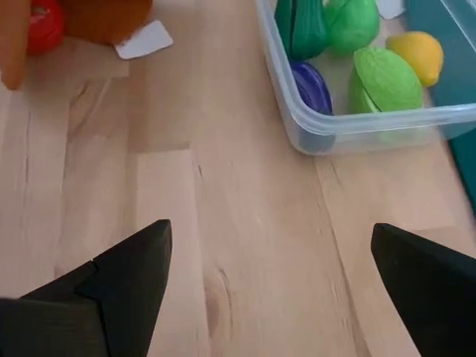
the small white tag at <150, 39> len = 4.9cm
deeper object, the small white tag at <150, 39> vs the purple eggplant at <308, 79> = the small white tag
